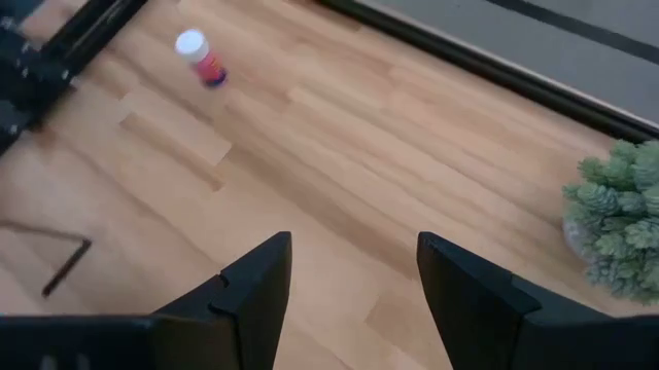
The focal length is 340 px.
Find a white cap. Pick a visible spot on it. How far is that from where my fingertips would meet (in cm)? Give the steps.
Where the fingertips would meet: at (359, 243), depth: about 10.9 cm
White cap: at (191, 41), depth: about 42.5 cm
Forward = object depth - fingertip depth = 42.5 - 10.9 = 31.6 cm
Right of the fingertips: about -18.5 cm
Down from the fingertips: about -20.5 cm
Straight-line distance = sqrt(forward^2 + right^2 + down^2) = sqrt(31.6^2 + (-18.5)^2 + (-20.5)^2) = 42.0 cm
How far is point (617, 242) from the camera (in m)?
0.265
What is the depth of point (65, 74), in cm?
50.7
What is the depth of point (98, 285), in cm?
42.4
